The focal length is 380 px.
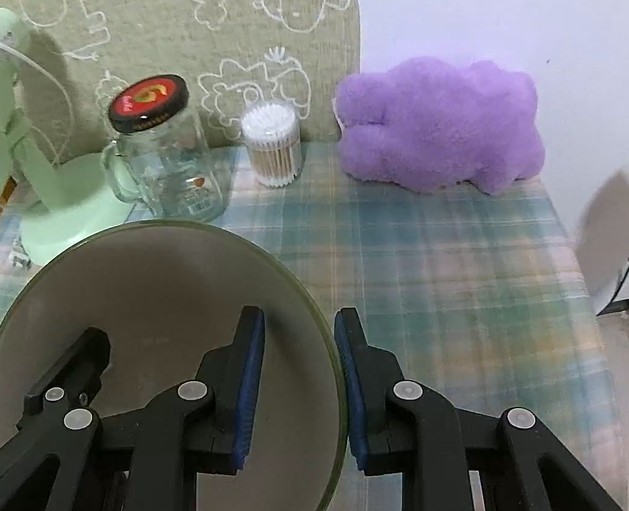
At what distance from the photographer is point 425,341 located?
0.287 metres

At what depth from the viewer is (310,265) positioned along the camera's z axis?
0.333 metres

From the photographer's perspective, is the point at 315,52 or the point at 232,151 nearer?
the point at 315,52

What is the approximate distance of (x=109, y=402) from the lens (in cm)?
15.2

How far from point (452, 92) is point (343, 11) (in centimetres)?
13.1

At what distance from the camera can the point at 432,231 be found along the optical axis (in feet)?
1.139

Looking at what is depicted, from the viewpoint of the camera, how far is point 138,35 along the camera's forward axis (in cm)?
31.3

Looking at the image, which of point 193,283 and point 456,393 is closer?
point 193,283

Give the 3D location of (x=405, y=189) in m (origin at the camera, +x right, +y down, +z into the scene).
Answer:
(0.094, -0.067, 0.377)

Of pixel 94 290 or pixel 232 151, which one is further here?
pixel 232 151

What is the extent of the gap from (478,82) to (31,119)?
21.66 inches

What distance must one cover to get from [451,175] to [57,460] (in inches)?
14.49

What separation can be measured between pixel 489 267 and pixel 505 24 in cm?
25.4

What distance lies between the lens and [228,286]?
0.141m

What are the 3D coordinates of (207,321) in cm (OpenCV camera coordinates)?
(-4.4, 2.8, 15.2)

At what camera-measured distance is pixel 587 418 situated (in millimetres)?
231

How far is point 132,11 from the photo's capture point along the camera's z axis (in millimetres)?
288

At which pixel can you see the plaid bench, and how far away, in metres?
[422,270], 0.324 metres
